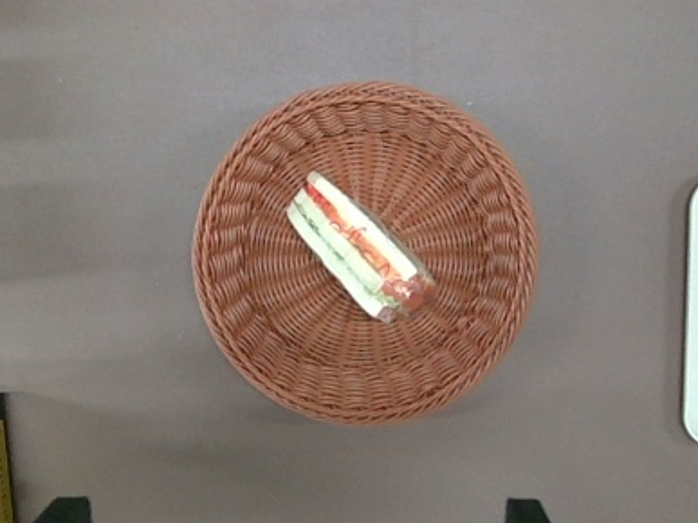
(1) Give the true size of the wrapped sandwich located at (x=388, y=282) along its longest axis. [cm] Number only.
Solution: 13.4
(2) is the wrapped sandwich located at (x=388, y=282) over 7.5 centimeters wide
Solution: no
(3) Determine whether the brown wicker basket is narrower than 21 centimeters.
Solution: no
